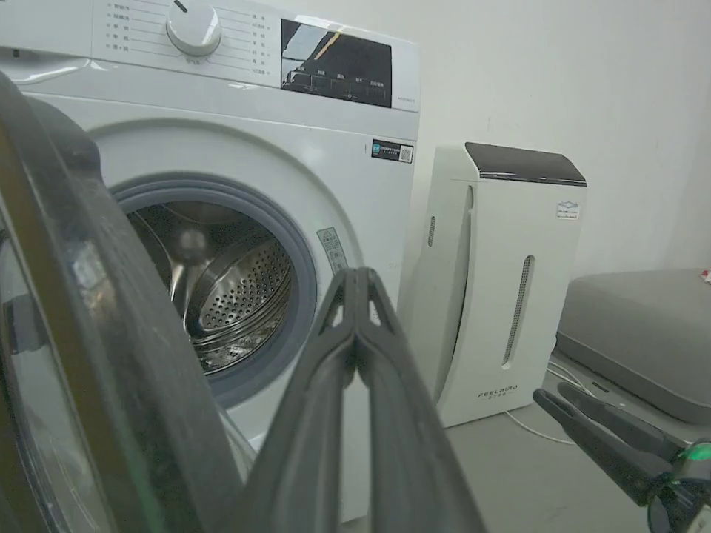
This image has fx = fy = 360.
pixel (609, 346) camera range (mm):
1284
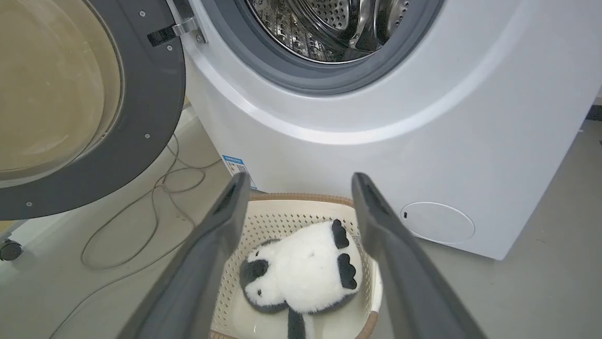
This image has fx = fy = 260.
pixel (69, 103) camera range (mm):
343
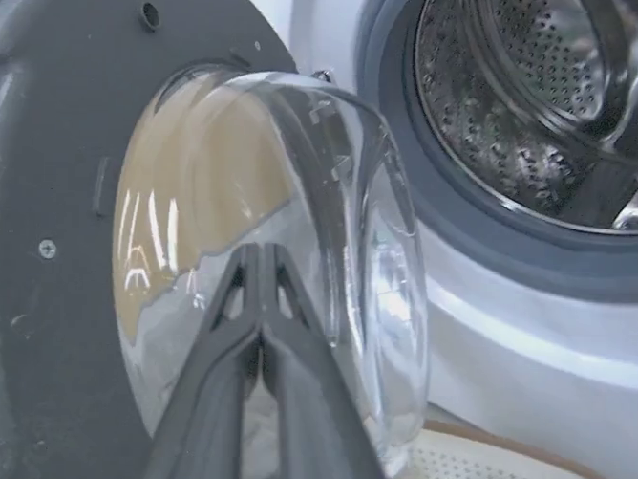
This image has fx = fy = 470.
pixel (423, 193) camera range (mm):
518
